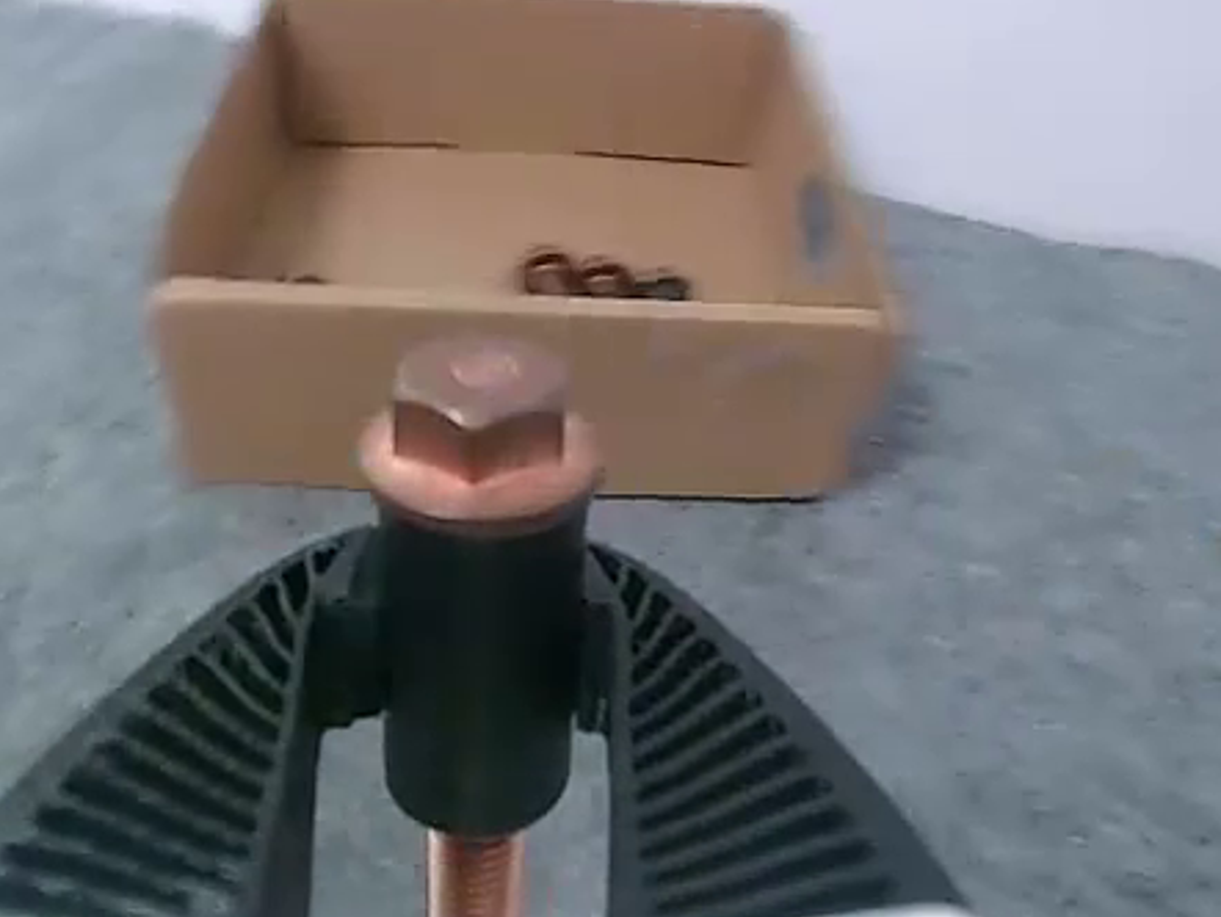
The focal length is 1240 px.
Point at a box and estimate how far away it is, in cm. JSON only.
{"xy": [404, 139], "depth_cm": 48.8}
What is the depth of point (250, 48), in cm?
42.4
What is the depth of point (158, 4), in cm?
55.6
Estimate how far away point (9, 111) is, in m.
0.490
